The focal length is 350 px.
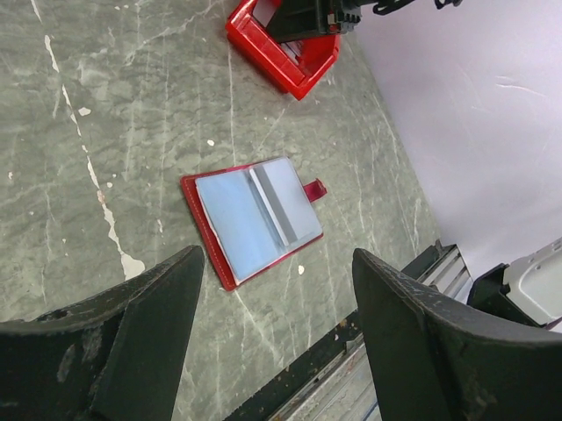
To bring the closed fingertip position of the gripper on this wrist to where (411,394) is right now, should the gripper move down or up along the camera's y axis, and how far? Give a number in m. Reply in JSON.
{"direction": "down", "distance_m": 0.024}

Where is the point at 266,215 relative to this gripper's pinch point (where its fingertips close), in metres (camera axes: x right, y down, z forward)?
(-0.015, -0.016, 0.190)

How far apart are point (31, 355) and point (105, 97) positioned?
0.896 ft

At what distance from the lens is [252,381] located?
11.11 inches

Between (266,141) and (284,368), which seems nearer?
(284,368)

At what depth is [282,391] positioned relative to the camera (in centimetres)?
30.9

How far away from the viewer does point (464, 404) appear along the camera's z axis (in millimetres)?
62

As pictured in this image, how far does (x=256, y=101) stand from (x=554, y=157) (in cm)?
52.1

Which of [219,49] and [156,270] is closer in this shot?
[156,270]

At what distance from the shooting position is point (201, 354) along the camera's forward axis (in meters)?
0.260

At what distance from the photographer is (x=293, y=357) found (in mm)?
321

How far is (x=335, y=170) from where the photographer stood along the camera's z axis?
47.7 centimetres

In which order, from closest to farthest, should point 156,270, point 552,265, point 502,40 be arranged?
point 156,270
point 552,265
point 502,40

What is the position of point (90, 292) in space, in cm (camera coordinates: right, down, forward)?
(-12.4, 5.2, 22.2)

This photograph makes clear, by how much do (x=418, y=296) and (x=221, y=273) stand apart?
0.711 ft

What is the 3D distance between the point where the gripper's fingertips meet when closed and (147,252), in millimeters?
148

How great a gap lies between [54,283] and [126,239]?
0.054 m

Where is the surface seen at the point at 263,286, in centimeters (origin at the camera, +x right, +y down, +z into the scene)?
(-1.5, 6.9, 32.4)

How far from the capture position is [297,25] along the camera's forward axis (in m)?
0.373

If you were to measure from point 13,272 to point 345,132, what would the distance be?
17.85 inches

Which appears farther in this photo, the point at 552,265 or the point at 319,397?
the point at 552,265

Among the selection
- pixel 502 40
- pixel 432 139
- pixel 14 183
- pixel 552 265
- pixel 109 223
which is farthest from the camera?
pixel 432 139

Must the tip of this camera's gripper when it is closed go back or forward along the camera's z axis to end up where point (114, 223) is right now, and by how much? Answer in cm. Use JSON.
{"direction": "forward", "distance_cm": 9.7}

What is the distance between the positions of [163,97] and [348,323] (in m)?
0.311

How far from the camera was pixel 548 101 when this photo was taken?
564 mm

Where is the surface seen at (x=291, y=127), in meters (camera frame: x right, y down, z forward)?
(0.014, -0.108, 0.437)

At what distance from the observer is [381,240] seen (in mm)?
504
